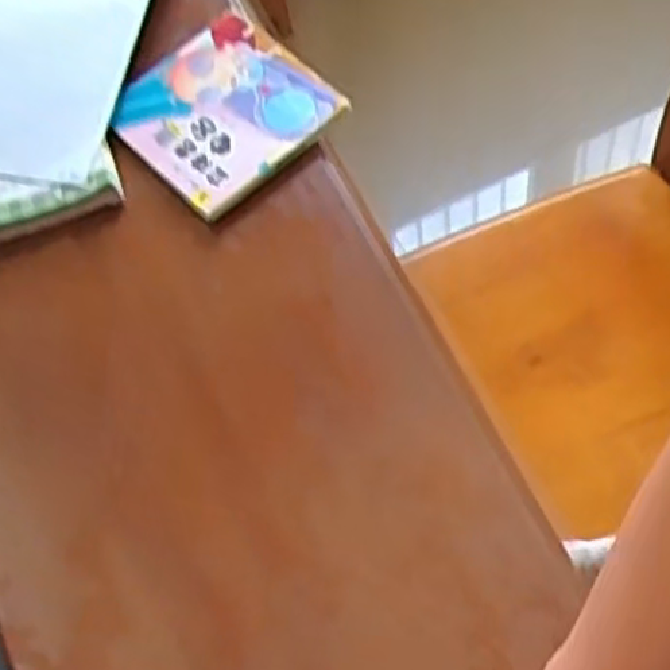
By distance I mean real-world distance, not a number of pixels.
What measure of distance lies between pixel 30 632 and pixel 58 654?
0.02 m

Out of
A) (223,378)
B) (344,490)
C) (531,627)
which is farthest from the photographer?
(223,378)

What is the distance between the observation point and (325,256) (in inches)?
27.03

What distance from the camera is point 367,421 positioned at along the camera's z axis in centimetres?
62.3

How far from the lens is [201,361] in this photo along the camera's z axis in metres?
0.67

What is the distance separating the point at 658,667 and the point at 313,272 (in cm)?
38.6

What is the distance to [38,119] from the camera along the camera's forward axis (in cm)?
77.5

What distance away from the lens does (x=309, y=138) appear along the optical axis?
0.73 metres

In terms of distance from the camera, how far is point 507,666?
20.62 inches

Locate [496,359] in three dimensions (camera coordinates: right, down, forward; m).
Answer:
(0.169, 0.026, 0.995)

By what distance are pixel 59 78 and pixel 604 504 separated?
612 millimetres

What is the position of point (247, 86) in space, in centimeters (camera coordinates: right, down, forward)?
(-6.1, -17.9, 75.7)

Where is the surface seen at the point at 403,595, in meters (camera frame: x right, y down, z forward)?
(0.040, 0.153, 0.552)

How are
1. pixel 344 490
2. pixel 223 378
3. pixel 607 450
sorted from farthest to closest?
pixel 607 450 > pixel 223 378 > pixel 344 490

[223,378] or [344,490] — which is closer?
[344,490]

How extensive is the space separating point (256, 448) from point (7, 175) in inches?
10.78

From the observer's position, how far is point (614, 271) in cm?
103.1

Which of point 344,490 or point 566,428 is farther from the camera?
point 566,428

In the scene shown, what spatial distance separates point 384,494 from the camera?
23.24 inches

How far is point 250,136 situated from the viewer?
28.49 inches

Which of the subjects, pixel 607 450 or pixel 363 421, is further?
pixel 607 450

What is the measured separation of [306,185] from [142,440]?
0.22m

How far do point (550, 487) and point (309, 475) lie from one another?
0.42m
